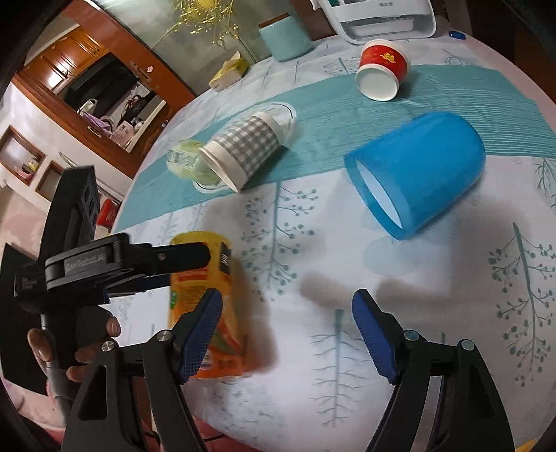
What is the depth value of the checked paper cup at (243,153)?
Roughly 24.8 centimeters from the viewpoint.
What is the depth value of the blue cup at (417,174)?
Roughly 12.0 centimeters from the viewpoint.
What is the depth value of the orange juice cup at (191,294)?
Roughly 16.7 centimeters from the viewpoint.
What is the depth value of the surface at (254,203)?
Roughly 25.6 centimeters from the viewpoint.
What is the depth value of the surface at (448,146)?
Roughly 11.2 centimeters from the viewpoint.
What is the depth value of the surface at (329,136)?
Roughly 24.7 centimeters from the viewpoint.
